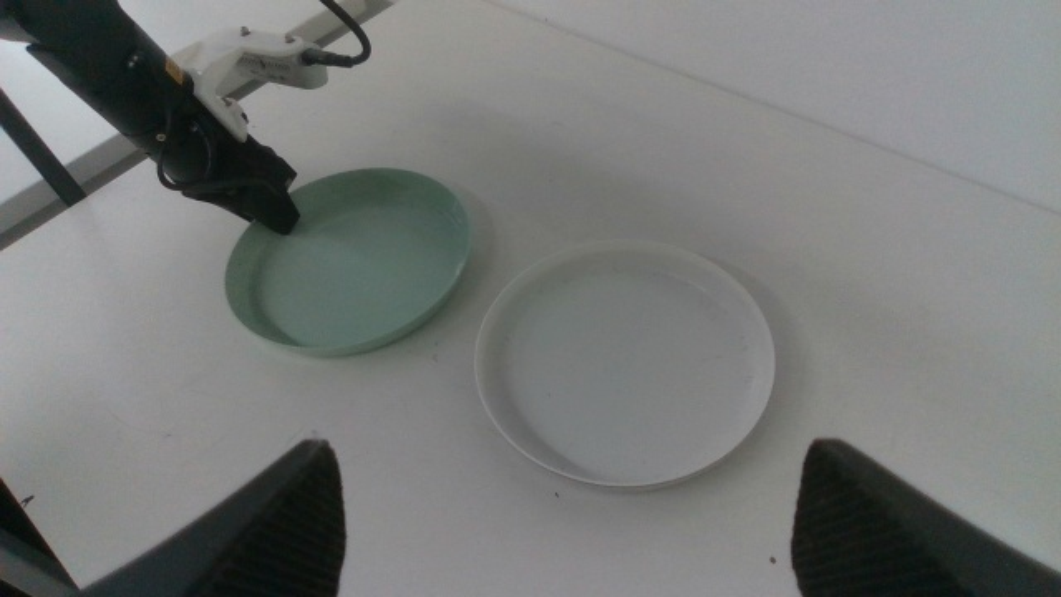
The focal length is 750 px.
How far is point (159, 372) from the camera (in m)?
0.53
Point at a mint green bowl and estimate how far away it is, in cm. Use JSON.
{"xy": [358, 257], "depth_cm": 58.4}
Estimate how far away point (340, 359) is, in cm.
52.2
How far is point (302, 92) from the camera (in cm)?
76.0
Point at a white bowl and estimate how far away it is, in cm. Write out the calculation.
Pixel: (627, 359)
Endpoints: (474, 365), (775, 365)
Apparent size = 775 - 474 = 301 px
Actual size ≈ 18.8 cm
Distance = focal length · actual size / apparent size = 750 · 18.8 / 301 = 46.8 cm
